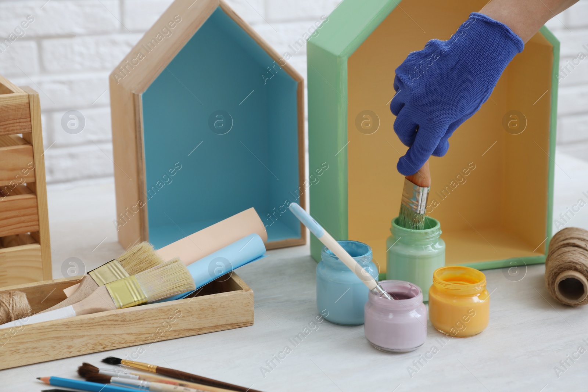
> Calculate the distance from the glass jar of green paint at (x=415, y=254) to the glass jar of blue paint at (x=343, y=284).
Going straight from the glass jar of green paint at (x=415, y=254) to the glass jar of blue paint at (x=343, y=284) covers 0.088 metres.
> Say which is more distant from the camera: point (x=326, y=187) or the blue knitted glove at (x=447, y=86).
Of point (x=326, y=187) and the blue knitted glove at (x=447, y=86), the more distant from the viewpoint is point (x=326, y=187).
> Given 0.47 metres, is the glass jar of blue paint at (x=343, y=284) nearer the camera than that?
No.
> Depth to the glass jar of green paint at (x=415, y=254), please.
From the viewpoint of this photo, the glass jar of green paint at (x=415, y=254) is 0.990 metres away.
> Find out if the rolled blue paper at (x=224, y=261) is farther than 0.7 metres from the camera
Yes.
